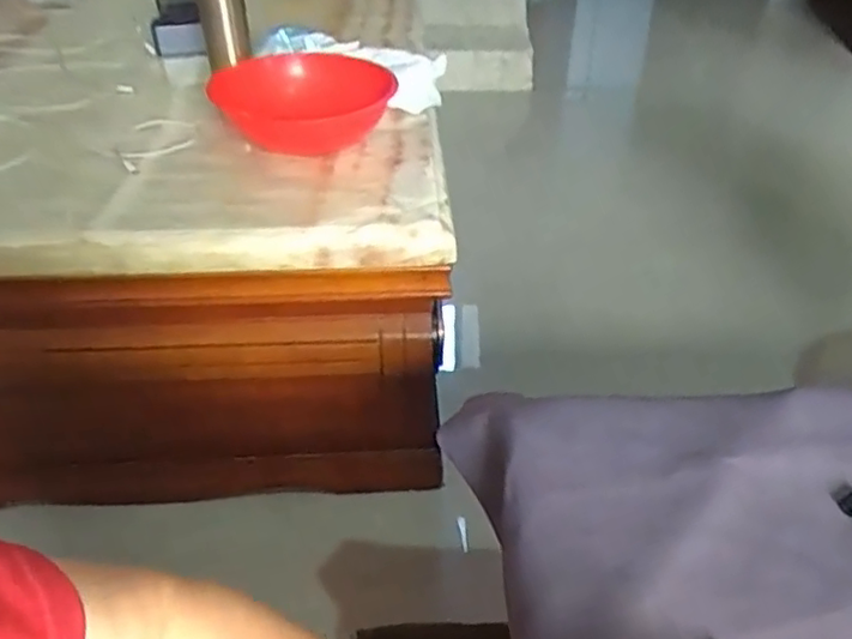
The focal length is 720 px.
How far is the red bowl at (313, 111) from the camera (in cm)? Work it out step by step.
Edges: (206, 88), (397, 88)
Real size ≈ 26.4 cm
Size in pixels = 397 − 206 = 191 px
Distance = focal length × real size ÷ size in pixels = 720 × 26.4 ÷ 191 = 99.5 cm
